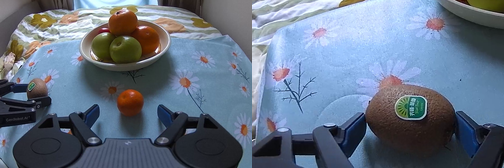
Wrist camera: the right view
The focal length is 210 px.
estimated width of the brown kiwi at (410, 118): 5.8 cm
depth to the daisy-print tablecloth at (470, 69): 19.4 cm
